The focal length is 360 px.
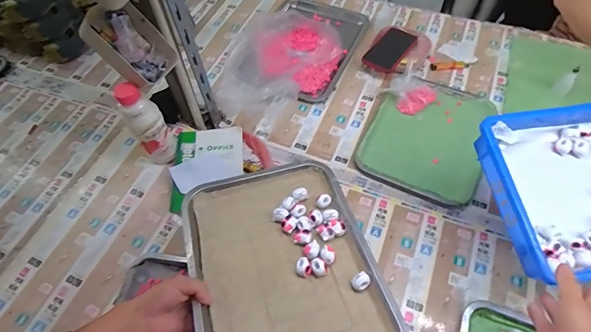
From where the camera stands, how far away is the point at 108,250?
68.8 centimetres

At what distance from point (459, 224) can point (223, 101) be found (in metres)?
0.549

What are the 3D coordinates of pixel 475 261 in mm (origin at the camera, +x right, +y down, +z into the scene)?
(323, 171, 653)

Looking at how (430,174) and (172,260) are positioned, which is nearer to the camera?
(172,260)

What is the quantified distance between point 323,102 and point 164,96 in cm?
36.5

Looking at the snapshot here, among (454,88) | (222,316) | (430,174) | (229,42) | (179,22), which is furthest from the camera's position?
(229,42)

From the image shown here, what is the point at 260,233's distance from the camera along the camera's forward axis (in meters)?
0.576

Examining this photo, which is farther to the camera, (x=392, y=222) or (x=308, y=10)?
(x=308, y=10)

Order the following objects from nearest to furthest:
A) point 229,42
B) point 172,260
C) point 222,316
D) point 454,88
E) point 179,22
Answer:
point 222,316 < point 179,22 < point 172,260 < point 454,88 < point 229,42

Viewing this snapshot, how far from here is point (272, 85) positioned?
2.419 ft

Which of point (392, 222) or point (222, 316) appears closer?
point (222, 316)

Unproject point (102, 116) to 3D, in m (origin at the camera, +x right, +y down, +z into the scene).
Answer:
(-0.472, -0.122, 0.892)

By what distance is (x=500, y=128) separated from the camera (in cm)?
54.2

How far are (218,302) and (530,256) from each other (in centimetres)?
42.2

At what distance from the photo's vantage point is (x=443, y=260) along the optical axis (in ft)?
2.145

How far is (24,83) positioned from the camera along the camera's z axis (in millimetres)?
991

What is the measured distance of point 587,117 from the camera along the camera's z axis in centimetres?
58.8

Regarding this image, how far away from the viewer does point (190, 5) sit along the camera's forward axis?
3.732 feet

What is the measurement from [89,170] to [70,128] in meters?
0.158

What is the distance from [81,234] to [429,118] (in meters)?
0.759

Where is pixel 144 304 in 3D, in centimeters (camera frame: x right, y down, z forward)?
(-18.9, 17.4, 45.6)

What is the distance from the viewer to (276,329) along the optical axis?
48.5 centimetres

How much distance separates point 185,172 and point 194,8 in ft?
2.078
